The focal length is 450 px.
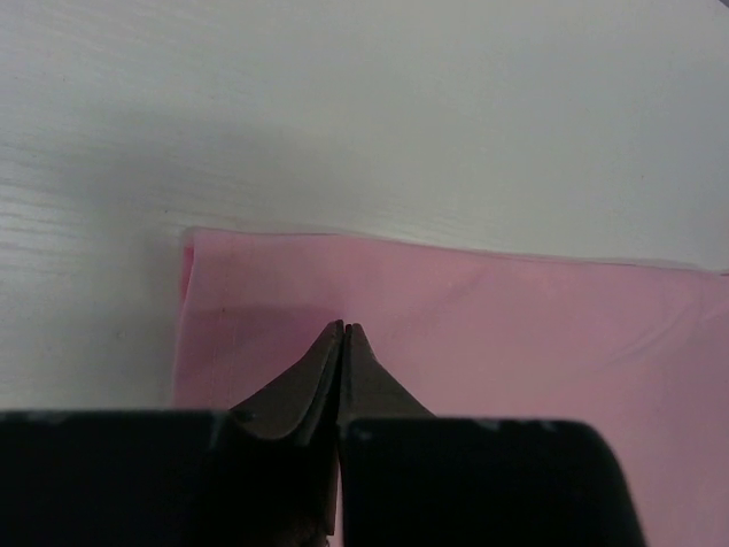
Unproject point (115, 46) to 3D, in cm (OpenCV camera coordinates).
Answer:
(-7.1, -6.4, 12.7)

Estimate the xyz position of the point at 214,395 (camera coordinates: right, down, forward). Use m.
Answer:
(-0.052, 0.042, 0.155)

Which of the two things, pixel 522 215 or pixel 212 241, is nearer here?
pixel 212 241

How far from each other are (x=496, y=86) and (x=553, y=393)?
6.20 inches

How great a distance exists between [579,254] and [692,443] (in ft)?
0.59

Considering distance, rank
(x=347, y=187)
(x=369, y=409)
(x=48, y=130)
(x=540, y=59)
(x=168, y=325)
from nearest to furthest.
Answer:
(x=369, y=409) → (x=48, y=130) → (x=168, y=325) → (x=347, y=187) → (x=540, y=59)

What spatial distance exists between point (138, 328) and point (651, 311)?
0.28 meters

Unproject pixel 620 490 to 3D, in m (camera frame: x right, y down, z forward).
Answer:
(0.017, 0.015, 0.030)

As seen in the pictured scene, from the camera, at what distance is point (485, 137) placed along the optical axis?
193 mm

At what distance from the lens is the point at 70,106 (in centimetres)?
12.4

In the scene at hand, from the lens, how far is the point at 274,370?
0.541 ft

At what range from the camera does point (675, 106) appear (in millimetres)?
255

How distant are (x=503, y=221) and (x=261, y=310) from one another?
4.53 inches

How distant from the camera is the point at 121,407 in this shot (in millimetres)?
140

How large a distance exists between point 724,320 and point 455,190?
0.25m

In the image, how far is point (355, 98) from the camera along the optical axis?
0.16m

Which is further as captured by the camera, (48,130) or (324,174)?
(324,174)

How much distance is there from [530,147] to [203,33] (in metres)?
0.14

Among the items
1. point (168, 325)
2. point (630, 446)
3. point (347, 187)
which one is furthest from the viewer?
point (630, 446)

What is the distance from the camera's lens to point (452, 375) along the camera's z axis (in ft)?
0.68

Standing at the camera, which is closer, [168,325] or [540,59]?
[168,325]

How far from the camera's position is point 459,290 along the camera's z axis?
0.660 ft

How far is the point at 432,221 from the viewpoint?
186 millimetres
